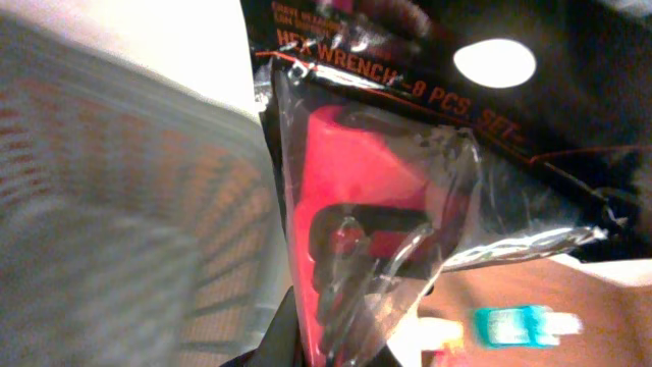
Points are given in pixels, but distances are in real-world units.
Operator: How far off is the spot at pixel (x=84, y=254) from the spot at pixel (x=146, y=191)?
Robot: 0.092 m
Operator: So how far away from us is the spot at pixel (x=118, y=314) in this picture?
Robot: 0.357 m
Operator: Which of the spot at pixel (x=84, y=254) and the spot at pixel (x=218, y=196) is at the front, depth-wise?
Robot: The spot at pixel (x=84, y=254)
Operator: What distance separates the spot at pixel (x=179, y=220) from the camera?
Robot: 0.411 m
